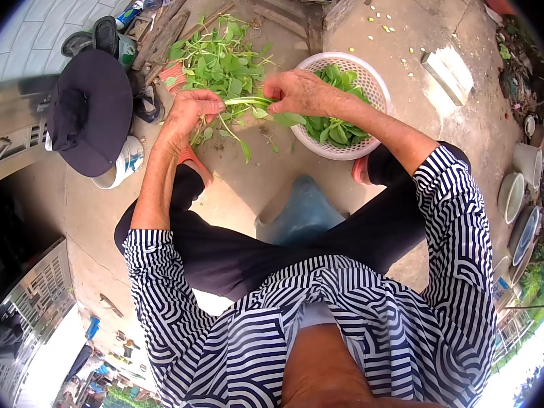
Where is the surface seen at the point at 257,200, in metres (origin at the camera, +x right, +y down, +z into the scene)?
(-0.051, -0.012, 0.729)

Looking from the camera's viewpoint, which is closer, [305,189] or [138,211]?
[138,211]

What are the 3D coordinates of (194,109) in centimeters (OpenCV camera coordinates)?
(-10.4, -12.9, 24.8)

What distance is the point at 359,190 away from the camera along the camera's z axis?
692mm

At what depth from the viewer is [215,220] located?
77.3 centimetres

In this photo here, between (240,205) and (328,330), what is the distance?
0.588m

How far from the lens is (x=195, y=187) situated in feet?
1.895

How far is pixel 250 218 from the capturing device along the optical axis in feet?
2.459

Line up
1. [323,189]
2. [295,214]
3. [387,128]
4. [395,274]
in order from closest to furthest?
[387,128] → [295,214] → [323,189] → [395,274]

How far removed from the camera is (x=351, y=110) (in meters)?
0.230

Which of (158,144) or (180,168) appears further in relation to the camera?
(180,168)

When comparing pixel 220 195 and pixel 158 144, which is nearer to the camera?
pixel 158 144

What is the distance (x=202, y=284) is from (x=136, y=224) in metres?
0.184

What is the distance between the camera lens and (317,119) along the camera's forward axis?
0.549 meters

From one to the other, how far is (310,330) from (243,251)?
0.230 metres

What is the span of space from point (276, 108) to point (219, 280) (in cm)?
32.6

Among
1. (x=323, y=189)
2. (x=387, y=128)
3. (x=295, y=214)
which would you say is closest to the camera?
(x=387, y=128)

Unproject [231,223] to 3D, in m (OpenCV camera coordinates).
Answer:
(-0.149, 0.072, 0.767)

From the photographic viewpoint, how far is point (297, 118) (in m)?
0.361

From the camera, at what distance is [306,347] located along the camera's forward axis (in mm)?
171

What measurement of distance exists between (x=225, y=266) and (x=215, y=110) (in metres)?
0.280

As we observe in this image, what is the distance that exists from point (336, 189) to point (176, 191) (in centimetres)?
50.8

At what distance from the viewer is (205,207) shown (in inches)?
29.64
